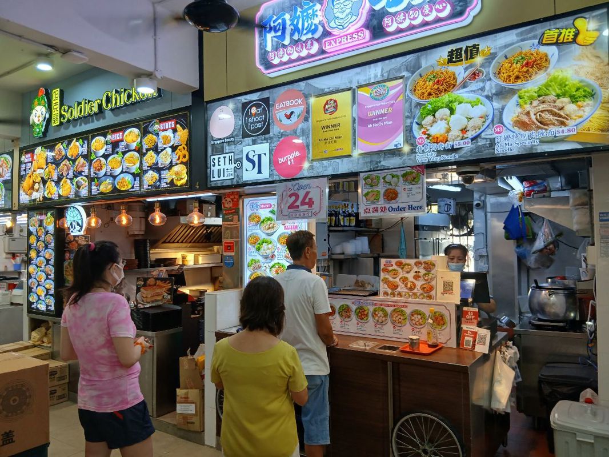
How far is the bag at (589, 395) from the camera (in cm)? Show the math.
Opposite edges: (579, 397), (598, 397)
True span ~ 10.8 cm
Span in pixels = 598 - 579 = 19 px
Focal length ~ 460 px
Distance from the camera = focal length * true span / span in pixels = 460 * 10.8 / 19 = 261.5 cm
